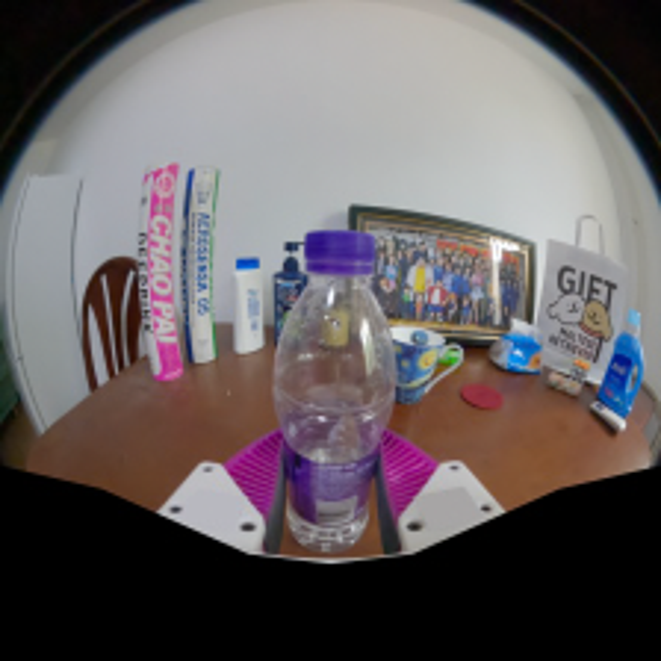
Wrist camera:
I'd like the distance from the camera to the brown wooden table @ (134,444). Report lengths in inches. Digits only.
9.0

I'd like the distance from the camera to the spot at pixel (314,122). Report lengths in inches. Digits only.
22.5

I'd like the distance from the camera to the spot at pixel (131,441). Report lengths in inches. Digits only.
9.1

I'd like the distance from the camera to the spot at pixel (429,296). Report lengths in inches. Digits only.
25.1

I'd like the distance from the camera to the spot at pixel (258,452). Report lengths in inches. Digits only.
4.1

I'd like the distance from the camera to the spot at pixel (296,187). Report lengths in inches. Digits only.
25.0

